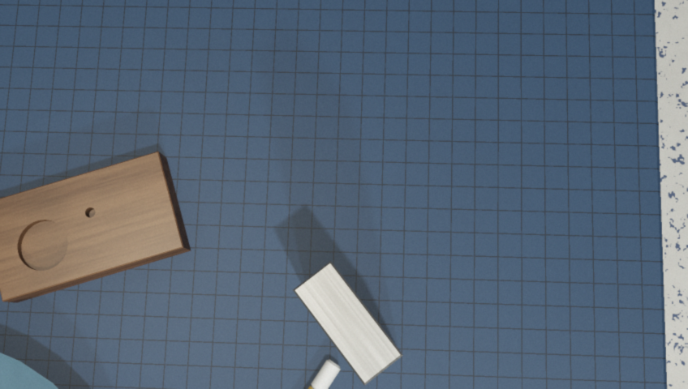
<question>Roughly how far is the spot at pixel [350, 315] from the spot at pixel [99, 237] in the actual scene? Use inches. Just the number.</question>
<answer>5.3</answer>
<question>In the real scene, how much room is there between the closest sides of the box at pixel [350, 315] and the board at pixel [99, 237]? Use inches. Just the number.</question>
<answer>2.4</answer>
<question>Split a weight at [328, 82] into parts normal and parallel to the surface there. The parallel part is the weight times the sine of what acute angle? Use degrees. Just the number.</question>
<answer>0</answer>
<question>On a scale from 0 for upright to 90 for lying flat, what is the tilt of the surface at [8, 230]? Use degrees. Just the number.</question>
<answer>90</answer>
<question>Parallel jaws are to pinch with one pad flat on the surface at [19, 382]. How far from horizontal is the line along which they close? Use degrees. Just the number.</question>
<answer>61</answer>
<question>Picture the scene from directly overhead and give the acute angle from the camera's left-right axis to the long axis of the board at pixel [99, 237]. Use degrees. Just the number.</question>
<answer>16</answer>
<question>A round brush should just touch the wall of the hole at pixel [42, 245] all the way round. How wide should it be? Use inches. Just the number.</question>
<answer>0.9</answer>
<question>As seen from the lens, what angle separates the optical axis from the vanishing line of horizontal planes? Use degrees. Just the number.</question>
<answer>80</answer>
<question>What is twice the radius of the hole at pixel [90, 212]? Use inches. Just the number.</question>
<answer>0.2</answer>
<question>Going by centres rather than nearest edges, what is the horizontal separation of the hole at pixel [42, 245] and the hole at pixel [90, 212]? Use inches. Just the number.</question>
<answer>1.0</answer>
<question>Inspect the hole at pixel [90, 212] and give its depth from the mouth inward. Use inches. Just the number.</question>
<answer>0.2</answer>
